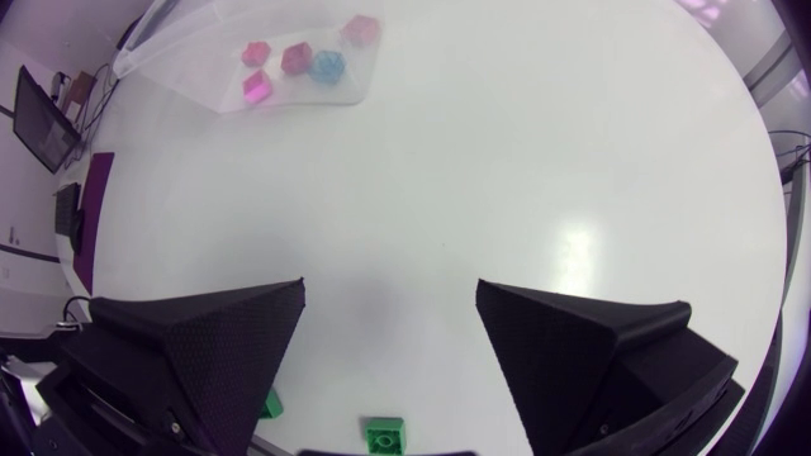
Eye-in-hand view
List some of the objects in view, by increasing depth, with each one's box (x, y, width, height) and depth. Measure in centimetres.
1. clear plastic container: [113, 0, 271, 113]; 17.3 cm
2. green toy brick: [365, 418, 41, 38]; 19.5 cm
3. pink block: [242, 42, 29, 25]; 19.7 cm
4. pink block: [281, 42, 32, 33]; 20.9 cm
5. blue block: [308, 51, 37, 34]; 21.9 cm
6. green toy brick: [260, 389, 24, 30]; 22.2 cm
7. pink block: [243, 70, 29, 34]; 26.5 cm

